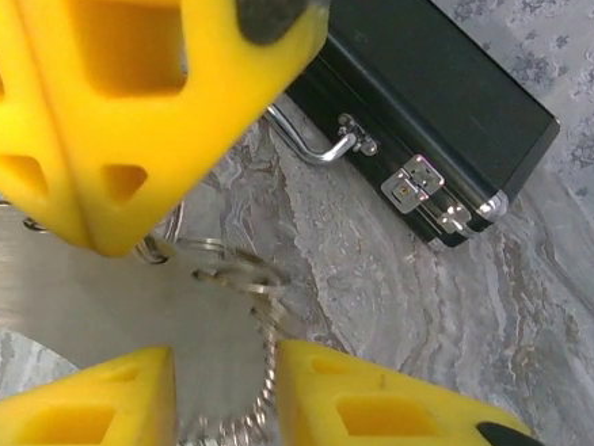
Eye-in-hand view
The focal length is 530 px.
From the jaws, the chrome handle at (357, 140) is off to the right as seen in the photo.
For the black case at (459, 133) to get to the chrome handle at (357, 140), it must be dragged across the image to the left.
